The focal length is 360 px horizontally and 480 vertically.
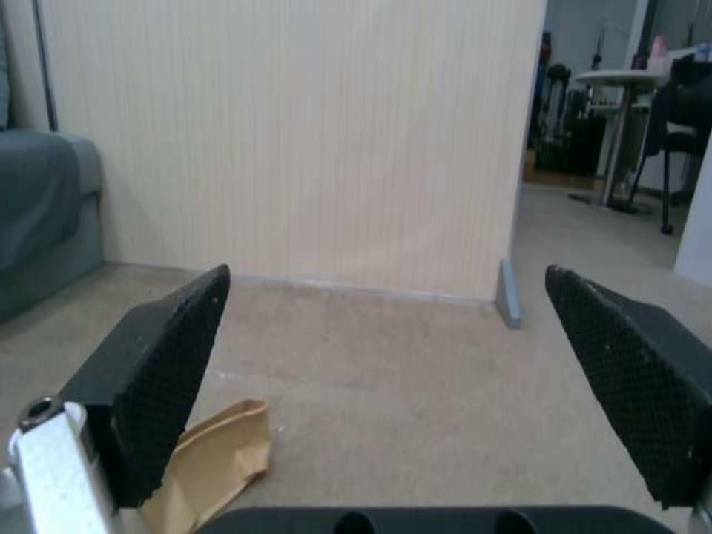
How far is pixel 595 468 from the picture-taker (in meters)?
0.573

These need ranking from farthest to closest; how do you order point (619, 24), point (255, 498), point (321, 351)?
point (619, 24), point (321, 351), point (255, 498)

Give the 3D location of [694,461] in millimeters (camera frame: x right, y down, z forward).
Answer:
(72, 32, 76)

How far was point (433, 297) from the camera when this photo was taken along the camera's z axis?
1109 millimetres

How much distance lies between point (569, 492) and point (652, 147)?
2.428 m

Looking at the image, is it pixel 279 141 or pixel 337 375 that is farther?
pixel 279 141

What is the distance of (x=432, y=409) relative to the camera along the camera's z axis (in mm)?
670

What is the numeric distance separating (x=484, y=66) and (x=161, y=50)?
0.857 meters

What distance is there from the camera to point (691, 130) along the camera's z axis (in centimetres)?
223.5

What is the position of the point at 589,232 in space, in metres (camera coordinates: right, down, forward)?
(1.339, -0.131, 2.044)

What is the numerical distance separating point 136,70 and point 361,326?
0.798 m

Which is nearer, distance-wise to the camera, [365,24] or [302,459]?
[302,459]

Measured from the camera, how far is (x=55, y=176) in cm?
88.4

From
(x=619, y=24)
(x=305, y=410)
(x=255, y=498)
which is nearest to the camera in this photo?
(x=255, y=498)

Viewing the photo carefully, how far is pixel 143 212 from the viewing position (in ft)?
3.564

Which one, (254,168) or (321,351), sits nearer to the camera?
(321,351)

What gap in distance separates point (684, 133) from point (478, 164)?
85.09 inches

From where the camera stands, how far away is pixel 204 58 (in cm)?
96.6

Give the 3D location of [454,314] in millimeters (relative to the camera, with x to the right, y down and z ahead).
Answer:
(280, 109, 1022)

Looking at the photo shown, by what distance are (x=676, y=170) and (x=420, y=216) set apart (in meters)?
2.961

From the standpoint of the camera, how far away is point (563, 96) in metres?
4.573

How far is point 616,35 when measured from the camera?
15.378 feet

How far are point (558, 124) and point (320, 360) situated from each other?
4.932 m
